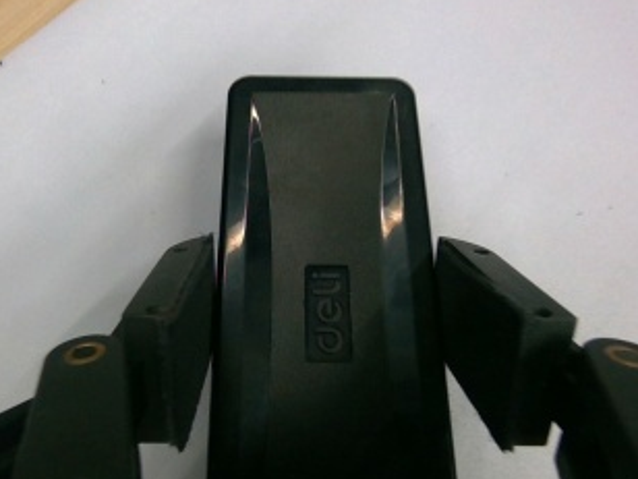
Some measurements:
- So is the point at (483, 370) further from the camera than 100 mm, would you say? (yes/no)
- no
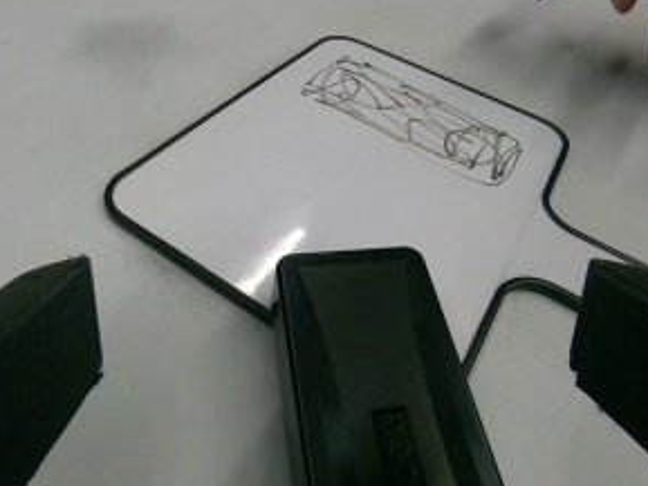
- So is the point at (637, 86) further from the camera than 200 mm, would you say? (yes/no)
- yes
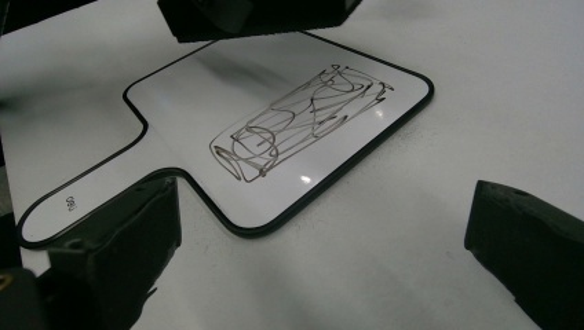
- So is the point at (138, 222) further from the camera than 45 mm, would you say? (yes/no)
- yes
